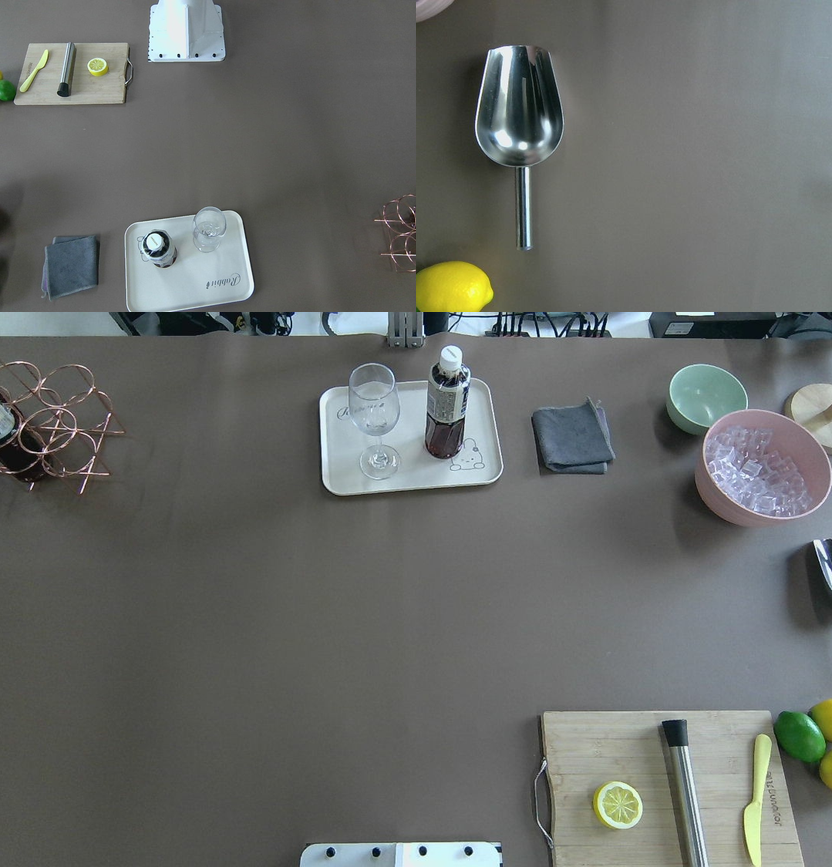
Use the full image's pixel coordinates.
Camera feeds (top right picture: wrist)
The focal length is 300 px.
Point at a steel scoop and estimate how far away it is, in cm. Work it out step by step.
Position in the image: (520, 104)
Opposite edges: (519, 45), (519, 249)
Size in pixels = 249 - 45 = 204 px
Actual size: about 23.9 cm
Distance = focal length * actual size / size in pixels = 300 * 23.9 / 204 = 35.1 cm
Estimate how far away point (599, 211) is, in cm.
40.6
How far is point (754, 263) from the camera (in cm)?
44.2
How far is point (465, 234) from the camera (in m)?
0.39
